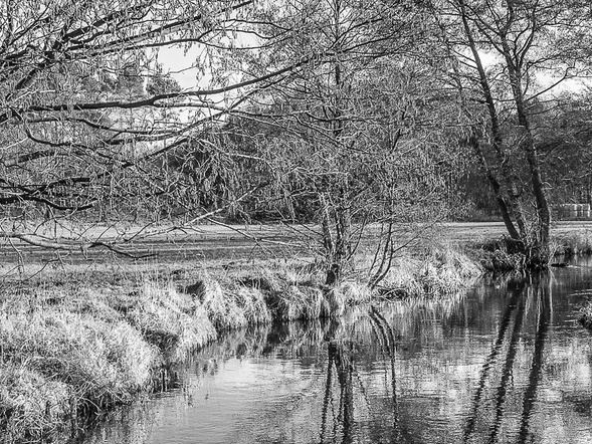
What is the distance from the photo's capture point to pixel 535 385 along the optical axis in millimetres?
12505

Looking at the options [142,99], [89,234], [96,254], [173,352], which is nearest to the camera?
[142,99]

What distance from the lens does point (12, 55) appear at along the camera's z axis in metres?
5.21

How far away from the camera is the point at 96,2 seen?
17.7ft

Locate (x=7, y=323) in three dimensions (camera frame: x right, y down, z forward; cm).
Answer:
(-431, 153, 1182)

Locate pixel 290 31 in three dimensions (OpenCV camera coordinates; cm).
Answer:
(-3, -144, 596)

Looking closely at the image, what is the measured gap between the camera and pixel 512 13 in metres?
31.0

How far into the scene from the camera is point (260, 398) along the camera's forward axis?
1215cm

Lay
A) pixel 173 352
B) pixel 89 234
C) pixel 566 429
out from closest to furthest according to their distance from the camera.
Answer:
1. pixel 89 234
2. pixel 566 429
3. pixel 173 352

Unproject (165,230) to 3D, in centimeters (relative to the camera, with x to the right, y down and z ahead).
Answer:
(-104, 7, 632)

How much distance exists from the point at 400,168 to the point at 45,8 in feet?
42.1

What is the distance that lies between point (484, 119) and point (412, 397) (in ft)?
70.5

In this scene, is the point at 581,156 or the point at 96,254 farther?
the point at 581,156

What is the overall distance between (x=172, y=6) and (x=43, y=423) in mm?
6757

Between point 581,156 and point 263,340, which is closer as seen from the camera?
point 263,340

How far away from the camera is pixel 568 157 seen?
31.6 metres

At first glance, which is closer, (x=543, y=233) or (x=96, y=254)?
(x=96, y=254)

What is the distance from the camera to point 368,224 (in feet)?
66.9

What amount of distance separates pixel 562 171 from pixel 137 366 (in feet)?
78.1

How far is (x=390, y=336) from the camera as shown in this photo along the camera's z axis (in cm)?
1775

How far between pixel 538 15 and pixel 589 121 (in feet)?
15.3

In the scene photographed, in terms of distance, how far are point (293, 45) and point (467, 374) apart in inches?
351

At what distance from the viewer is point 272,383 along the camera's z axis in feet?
43.2
